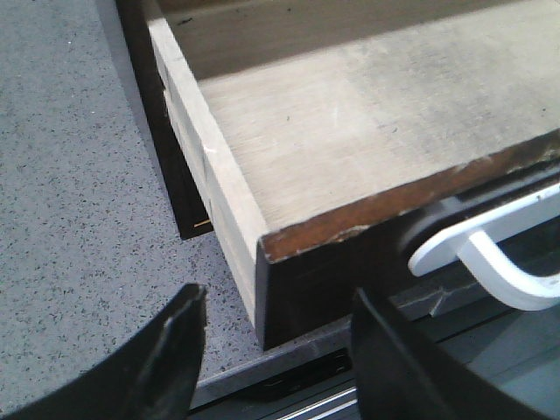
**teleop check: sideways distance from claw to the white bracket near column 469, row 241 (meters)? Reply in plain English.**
The side-to-side move that centers the gripper on the white bracket near column 469, row 241 is 0.069 m right.

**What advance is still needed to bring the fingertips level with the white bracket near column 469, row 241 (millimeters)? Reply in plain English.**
For the fingertips to be even with the white bracket near column 469, row 241, the arm must advance 41 mm.

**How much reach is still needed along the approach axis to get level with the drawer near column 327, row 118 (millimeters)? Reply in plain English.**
Looking down the gripper's axis, the fingertips are behind the drawer near column 327, row 118 by 157 mm.

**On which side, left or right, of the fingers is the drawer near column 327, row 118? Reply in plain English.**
To center on the drawer near column 327, row 118, the arm must translate right.

